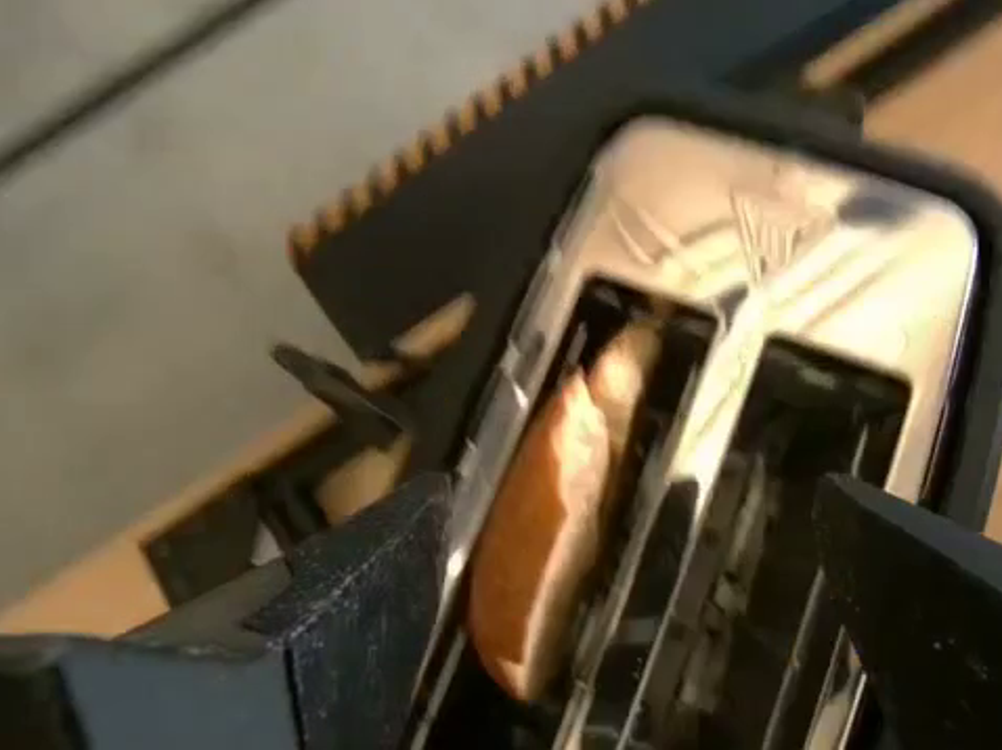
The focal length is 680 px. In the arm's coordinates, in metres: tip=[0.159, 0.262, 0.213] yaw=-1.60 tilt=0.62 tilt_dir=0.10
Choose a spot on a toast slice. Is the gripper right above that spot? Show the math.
Toast slice: at (552, 499)
Where the gripper would land: (632, 517)
Error right in the picture ≈ -0.017 m
Error up in the picture ≈ 0.004 m
Picture right, in the arm's axes = (cos(yaw), sin(yaw)) = (cos(-1.60), sin(-1.60)) = (-0.029, -1.000)
Picture up, in the arm's axes = (-sin(yaw), cos(yaw)) = (1.000, -0.029)
Move = error right × picture right + error up × picture up = -0.017 × (-0.029, -1.000) + 0.004 × (1.000, -0.029) = (0.004, 0.017) m
Goal = tip + move = (0.159, 0.262) + (0.004, 0.017) = (0.163, 0.279) m
Distance to move = √(0.004² + 0.017²) = 0.017 m
Lined up (within 0.02 m)? 0.017 < 0.02, so yes
